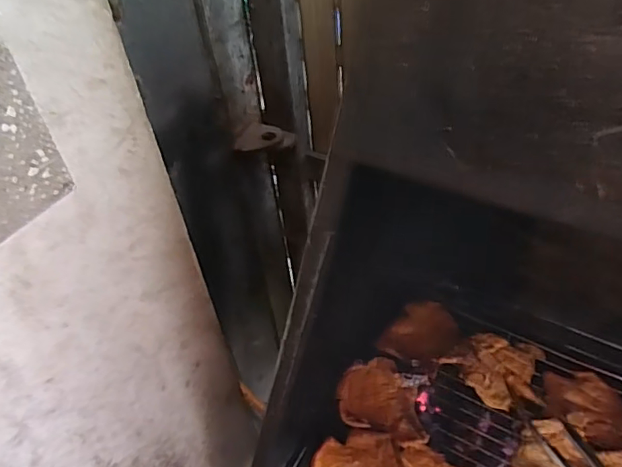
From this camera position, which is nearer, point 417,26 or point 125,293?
point 417,26

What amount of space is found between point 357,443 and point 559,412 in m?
0.255

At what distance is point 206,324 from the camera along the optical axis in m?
0.552

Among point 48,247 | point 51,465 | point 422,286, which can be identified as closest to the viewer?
point 48,247

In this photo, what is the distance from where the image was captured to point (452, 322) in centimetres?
76.1

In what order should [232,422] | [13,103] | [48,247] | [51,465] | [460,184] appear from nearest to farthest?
1. [460,184]
2. [13,103]
3. [48,247]
4. [51,465]
5. [232,422]

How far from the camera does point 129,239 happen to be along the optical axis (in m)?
0.405

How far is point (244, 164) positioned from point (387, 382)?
0.381 m

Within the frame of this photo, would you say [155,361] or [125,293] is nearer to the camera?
[125,293]

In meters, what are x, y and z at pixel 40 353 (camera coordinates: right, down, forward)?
(-0.188, 0.084, 0.361)

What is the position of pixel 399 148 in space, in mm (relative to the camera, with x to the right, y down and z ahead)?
(40, -39, 232)

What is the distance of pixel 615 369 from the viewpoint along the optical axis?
728 millimetres

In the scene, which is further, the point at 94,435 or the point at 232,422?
the point at 232,422

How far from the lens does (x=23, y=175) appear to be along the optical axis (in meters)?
0.305

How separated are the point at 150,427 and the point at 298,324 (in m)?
0.253

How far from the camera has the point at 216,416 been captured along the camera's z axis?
0.652 metres

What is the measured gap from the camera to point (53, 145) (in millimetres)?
316

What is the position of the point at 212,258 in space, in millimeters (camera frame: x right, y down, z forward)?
(-153, 38, 798)

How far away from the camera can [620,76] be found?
0.170 metres

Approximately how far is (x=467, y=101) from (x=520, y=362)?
606mm

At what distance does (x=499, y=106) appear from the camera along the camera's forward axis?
198 mm

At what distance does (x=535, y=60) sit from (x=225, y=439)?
2.161ft
